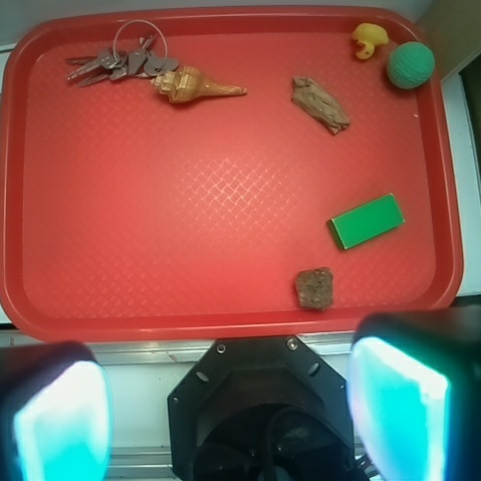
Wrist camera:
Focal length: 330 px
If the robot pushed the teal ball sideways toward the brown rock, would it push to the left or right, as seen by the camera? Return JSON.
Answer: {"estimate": "left"}
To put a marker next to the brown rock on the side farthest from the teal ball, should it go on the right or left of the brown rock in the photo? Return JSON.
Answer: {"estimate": "left"}
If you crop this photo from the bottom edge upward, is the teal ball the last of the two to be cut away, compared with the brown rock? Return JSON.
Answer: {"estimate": "yes"}
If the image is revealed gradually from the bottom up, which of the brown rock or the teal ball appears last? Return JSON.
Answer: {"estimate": "the teal ball"}
